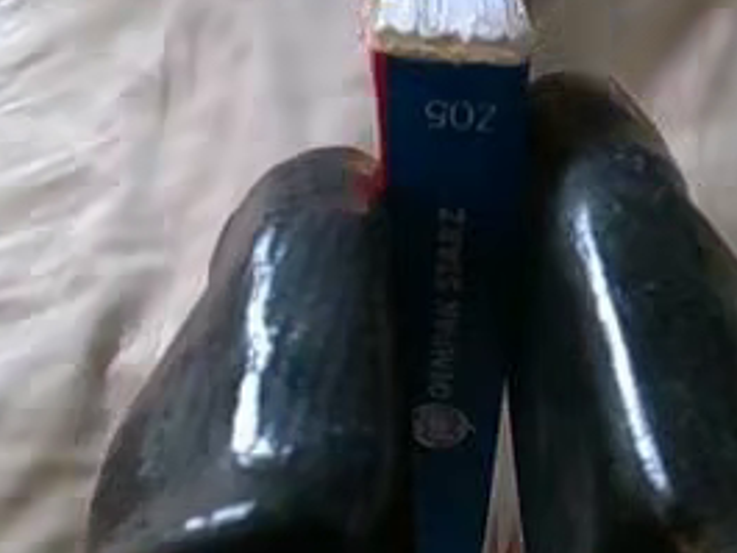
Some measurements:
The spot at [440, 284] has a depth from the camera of 8.2 centimeters.
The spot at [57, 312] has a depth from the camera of 42.9 centimeters.
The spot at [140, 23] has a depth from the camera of 50.3 centimeters.
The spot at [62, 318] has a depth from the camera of 42.5 centimeters.
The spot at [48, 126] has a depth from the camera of 49.9 centimeters.
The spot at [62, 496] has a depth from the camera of 38.0 centimeters.
